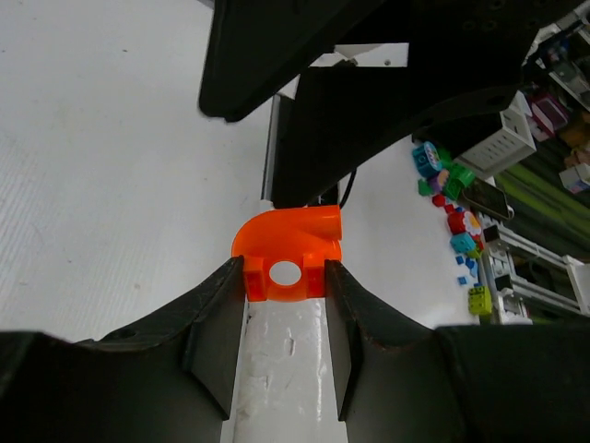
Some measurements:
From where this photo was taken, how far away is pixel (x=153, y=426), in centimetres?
6 cm.
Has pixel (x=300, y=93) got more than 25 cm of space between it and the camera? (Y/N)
N.
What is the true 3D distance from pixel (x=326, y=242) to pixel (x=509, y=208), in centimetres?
82 cm.
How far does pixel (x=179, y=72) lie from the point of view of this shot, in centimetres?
47 cm.
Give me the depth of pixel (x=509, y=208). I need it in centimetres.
81 cm.
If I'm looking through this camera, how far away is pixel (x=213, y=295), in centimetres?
10 cm.
